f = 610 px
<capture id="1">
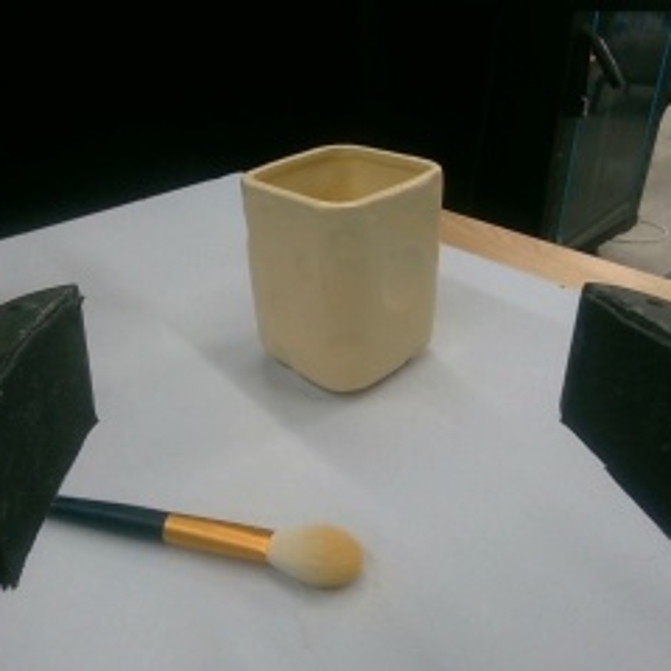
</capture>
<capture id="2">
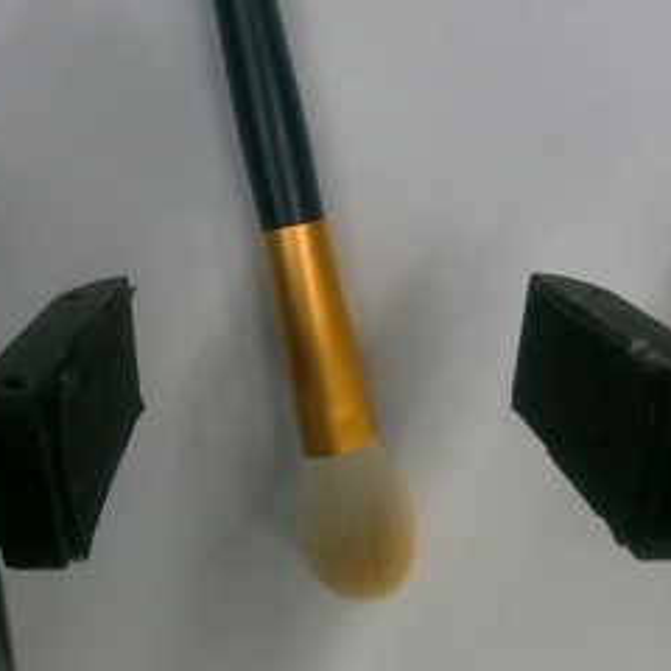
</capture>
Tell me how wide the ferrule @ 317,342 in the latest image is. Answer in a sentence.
Measured across, the ferrule @ 317,342 in the latest image comes to 1.4 cm.
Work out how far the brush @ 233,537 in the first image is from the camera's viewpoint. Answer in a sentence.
Along the camera's viewing axis, the brush @ 233,537 in the first image is 24.1 cm out.
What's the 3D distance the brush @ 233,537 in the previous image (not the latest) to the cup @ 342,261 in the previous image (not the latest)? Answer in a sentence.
Taking depth into account, the brush @ 233,537 in the previous image (not the latest) and the cup @ 342,261 in the previous image (not the latest) are 13.0 cm apart.
